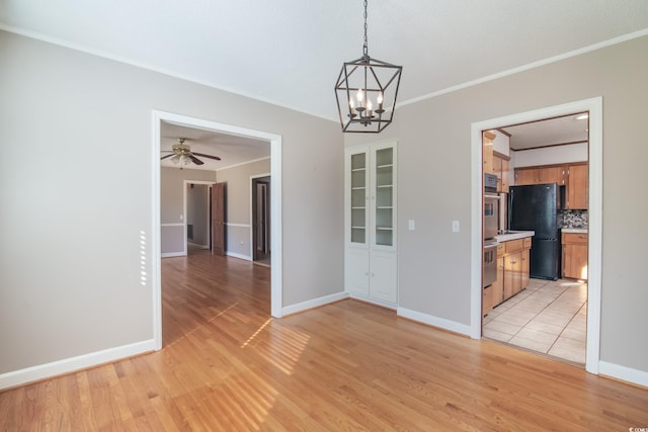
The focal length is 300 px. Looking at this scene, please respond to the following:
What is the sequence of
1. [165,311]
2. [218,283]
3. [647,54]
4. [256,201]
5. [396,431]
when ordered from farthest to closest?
[256,201]
[218,283]
[165,311]
[647,54]
[396,431]

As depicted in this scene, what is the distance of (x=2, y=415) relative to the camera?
1908 mm

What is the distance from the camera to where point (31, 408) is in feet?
6.50

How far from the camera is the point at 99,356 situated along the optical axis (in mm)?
2518

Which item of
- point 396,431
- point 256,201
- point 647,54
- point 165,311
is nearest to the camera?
point 396,431

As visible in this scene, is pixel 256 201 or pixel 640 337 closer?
pixel 640 337

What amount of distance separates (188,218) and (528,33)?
1159 centimetres

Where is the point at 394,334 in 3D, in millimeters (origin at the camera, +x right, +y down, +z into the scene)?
(745, 1254, 3176)

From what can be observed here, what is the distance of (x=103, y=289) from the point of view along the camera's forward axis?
8.36 ft

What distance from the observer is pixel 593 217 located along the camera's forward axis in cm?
239

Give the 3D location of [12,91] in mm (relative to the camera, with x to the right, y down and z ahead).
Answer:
(-2259, -903, 2176)

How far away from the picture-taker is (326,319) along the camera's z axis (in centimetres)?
362

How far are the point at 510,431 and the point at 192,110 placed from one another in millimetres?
3520

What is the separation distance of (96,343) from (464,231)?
139 inches

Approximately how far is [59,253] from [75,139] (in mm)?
917

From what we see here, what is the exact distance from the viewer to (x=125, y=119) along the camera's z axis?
2.61 m

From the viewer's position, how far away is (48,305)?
7.64 ft

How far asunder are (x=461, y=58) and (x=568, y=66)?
866 millimetres

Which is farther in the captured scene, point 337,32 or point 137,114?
point 137,114

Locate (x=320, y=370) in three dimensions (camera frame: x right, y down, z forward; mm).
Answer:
(-29, 1267, 2453)

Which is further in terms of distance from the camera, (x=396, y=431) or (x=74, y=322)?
(x=74, y=322)

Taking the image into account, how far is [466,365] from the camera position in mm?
2527

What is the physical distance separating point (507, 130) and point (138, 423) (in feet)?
18.8
